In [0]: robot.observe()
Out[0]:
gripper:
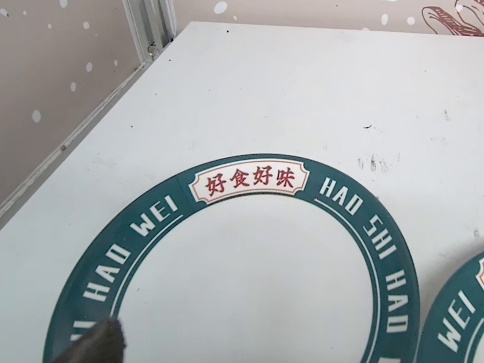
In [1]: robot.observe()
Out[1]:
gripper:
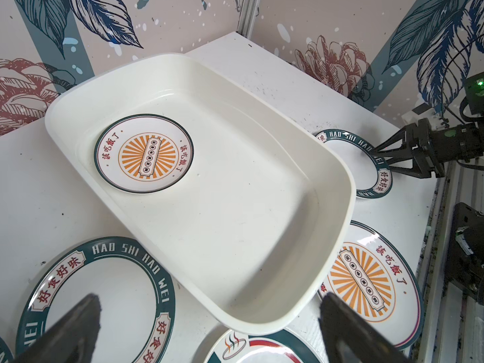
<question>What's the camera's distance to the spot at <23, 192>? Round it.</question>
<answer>Looking through the camera, the spot at <23, 192> is about 32 centimetres away.</answer>
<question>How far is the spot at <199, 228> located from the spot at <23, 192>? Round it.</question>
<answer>The Euclidean distance from the spot at <199, 228> to the spot at <23, 192> measures 29 centimetres.</answer>
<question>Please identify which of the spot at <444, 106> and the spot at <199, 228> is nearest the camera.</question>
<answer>In this photo, of the spot at <444, 106> and the spot at <199, 228>, the one closer to the camera is the spot at <199, 228>.</answer>
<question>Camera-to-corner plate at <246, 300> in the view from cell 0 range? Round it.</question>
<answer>Seen from the camera, the corner plate at <246, 300> in the view from cell 0 lies at a depth of 23 centimetres.</answer>
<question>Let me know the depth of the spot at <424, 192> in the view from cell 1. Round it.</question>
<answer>The depth at the spot at <424, 192> in the view from cell 1 is 56 centimetres.</answer>
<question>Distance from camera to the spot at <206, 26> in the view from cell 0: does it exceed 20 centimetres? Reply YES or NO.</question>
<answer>YES.</answer>
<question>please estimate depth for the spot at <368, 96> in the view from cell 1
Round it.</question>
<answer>The spot at <368, 96> in the view from cell 1 lies at roughly 74 centimetres from the camera.</answer>
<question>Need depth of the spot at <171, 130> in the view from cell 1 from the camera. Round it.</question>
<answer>Along the camera's viewing axis, the spot at <171, 130> in the view from cell 1 is 45 centimetres out.</answer>
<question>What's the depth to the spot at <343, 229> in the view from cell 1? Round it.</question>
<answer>The range from the camera to the spot at <343, 229> in the view from cell 1 is 34 centimetres.</answer>
